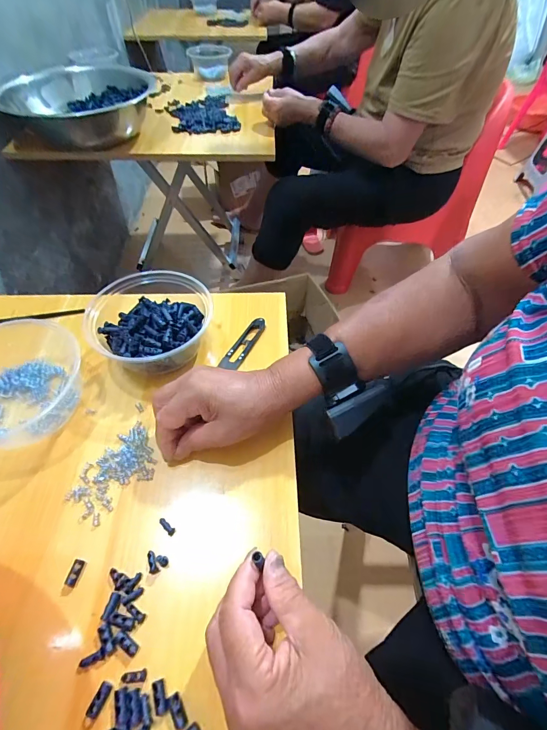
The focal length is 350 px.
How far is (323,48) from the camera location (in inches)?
36.37

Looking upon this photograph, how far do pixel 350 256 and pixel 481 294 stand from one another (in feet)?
2.778

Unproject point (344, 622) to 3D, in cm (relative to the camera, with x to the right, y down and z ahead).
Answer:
(13.5, 48.8, 66.7)

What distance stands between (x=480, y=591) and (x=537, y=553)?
0.072 meters

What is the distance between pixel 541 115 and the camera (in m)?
1.939

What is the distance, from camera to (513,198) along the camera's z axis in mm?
1645

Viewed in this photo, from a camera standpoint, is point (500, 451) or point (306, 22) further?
point (306, 22)

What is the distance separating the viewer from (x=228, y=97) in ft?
3.039

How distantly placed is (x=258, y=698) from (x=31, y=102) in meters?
1.032

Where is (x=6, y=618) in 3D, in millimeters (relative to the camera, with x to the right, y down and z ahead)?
(-203, 192, 267)

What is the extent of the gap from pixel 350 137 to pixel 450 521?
0.839 metres

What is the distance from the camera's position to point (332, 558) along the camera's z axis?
0.762 metres

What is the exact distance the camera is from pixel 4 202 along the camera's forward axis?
761 millimetres

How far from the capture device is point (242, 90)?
0.955 metres

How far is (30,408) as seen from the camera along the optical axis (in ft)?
1.225

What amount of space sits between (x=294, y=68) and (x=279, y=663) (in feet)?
4.167

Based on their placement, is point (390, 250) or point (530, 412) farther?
point (390, 250)

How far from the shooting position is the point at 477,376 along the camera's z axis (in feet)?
0.760

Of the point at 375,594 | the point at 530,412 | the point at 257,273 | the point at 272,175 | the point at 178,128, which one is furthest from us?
the point at 272,175

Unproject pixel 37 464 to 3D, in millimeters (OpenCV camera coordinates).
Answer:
(-230, 97, 343)

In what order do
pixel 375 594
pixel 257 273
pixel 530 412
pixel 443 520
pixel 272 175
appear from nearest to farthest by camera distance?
pixel 530 412 < pixel 443 520 < pixel 375 594 < pixel 257 273 < pixel 272 175

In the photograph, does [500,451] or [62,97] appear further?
[62,97]

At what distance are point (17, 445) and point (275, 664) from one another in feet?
0.992
